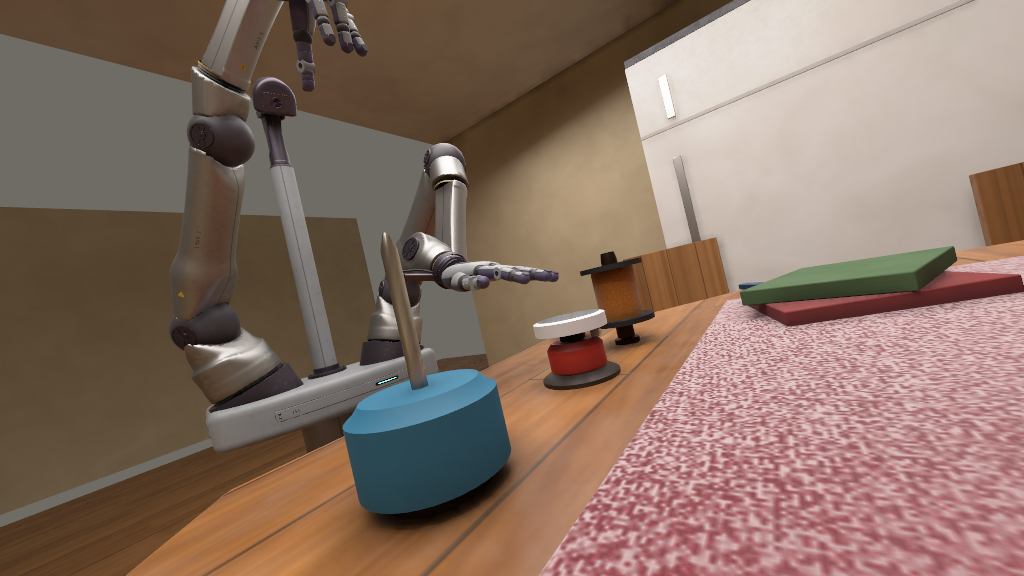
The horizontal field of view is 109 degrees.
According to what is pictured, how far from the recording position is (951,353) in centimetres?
26.7

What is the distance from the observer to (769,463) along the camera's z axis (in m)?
0.188

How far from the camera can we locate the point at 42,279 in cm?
375.6

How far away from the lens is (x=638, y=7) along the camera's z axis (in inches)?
109.87

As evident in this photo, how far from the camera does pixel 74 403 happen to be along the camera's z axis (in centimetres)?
376.8

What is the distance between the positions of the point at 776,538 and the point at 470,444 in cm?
15.2

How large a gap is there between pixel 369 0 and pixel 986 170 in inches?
117.55

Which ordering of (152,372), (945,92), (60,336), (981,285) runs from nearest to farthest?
1. (981,285)
2. (945,92)
3. (60,336)
4. (152,372)

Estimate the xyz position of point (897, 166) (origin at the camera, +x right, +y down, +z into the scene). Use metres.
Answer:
(1.530, -0.482, 1.476)

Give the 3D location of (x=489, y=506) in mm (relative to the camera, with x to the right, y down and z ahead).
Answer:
(-13, 131, 222)

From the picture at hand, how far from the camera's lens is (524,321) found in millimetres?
3977

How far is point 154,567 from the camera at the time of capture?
24.1cm

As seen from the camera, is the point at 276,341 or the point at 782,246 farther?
the point at 276,341

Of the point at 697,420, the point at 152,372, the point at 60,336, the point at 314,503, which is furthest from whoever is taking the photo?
the point at 152,372

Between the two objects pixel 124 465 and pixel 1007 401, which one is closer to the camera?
pixel 1007 401

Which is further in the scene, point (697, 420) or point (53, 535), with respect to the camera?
point (53, 535)

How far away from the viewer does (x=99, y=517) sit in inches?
105.14

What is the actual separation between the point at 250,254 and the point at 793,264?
6.158 meters

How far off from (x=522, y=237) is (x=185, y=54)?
2790 millimetres

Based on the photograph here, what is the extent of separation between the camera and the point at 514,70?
3224 millimetres

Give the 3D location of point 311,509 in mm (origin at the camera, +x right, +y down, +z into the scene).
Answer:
(-147, 162, 272)

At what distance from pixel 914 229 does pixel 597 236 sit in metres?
2.104

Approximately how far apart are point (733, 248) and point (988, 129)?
2.881ft
